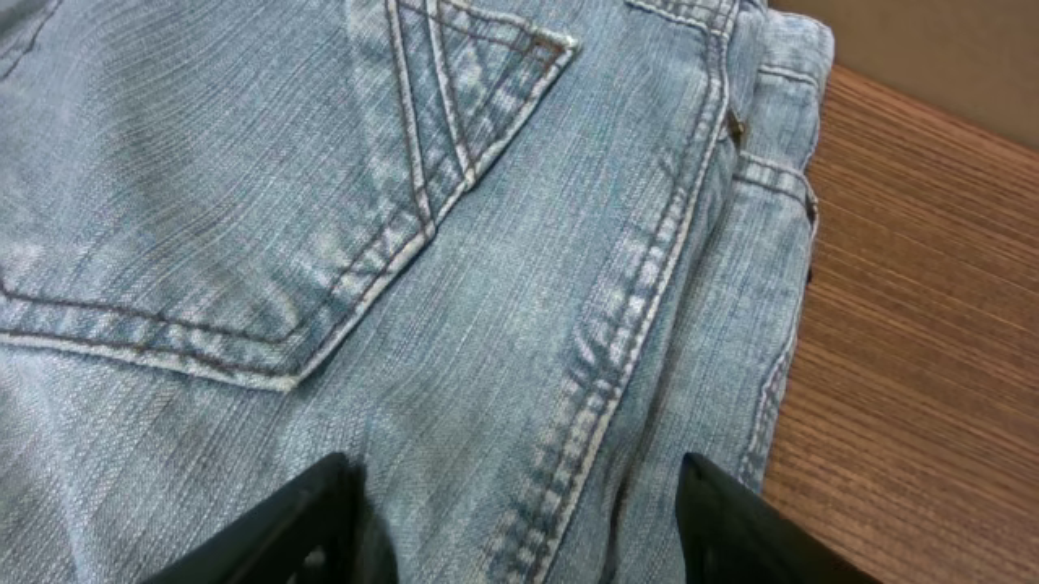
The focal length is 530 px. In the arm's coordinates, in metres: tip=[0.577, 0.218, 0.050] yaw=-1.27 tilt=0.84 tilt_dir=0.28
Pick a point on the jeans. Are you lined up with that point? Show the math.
Jeans: at (409, 227)
Where the gripper would land, going straight down: (516, 481)
Gap right in the picture ≈ -0.026 m
Gap up in the picture ≈ 0.056 m
Picture right, in the arm's axes = (cos(yaw), sin(yaw)) = (cos(-1.27), sin(-1.27)) = (0.296, -0.955)
Picture up, in the arm's axes = (-sin(yaw), cos(yaw)) = (0.955, 0.296)
Move = gap right × picture right + gap up × picture up = -0.026 × (0.296, -0.955) + 0.056 × (0.955, 0.296) = (0.046, 0.041) m
Goal = tip + move = (0.577, 0.218) + (0.046, 0.041) = (0.623, 0.259) m
Distance to move = √(0.046² + 0.041²) = 0.062 m
Lined up (within 0.02 m)? 0.062 ≥ 0.02, so no
